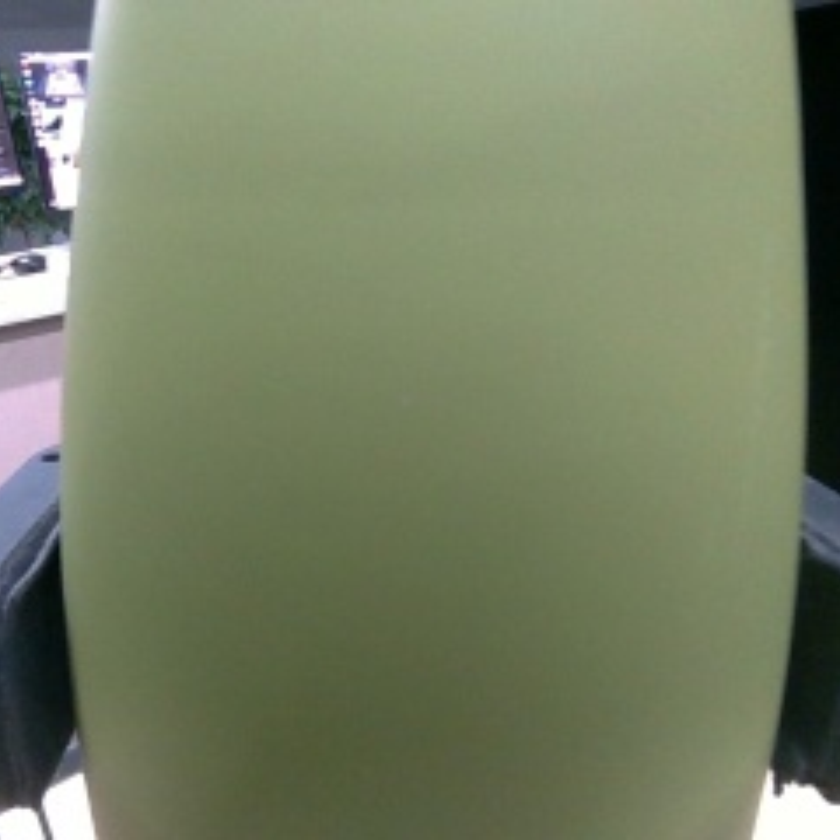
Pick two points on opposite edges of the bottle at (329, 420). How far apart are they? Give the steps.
Actual span: about 5.9 cm
Edges: (64, 420), (803, 420)
Span in the image = 803 - 64 = 739 px
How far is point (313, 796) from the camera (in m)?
0.062
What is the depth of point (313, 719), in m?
0.060
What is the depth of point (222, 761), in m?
0.063
